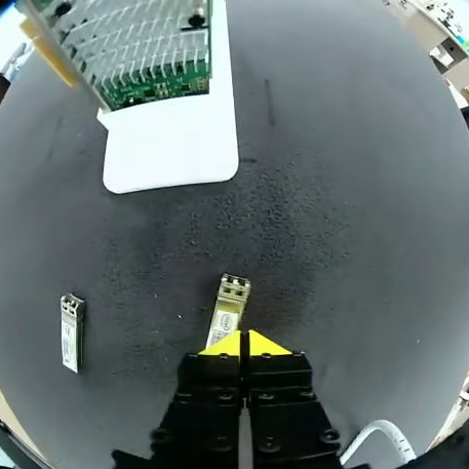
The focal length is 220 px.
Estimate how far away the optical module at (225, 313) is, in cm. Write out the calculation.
Physical size ≈ 1.5 cm
Edges: (214, 311), (241, 317)
Apparent size = sqrt((241 - 214)^2 + (317 - 311)^2) = 28 px
Distance from the camera = focal length * physical size / apparent size = 220 * 1.5 / 28 = 11.8 cm
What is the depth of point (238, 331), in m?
0.106
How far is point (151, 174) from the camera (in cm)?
10.7
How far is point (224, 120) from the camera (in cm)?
11.0
